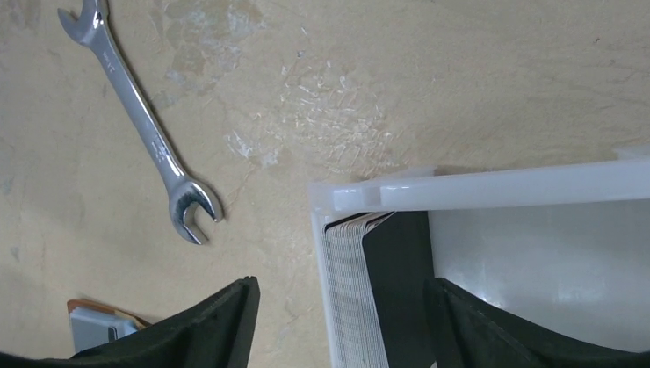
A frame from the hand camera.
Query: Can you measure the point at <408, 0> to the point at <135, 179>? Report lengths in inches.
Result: 10 in.
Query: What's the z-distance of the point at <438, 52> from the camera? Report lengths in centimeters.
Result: 19 cm.
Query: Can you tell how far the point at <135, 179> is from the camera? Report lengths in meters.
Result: 0.31 m.
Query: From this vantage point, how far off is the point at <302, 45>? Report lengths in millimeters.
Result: 227 mm.
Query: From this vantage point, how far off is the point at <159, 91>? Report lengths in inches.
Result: 11 in.
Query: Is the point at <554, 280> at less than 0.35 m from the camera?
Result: Yes.
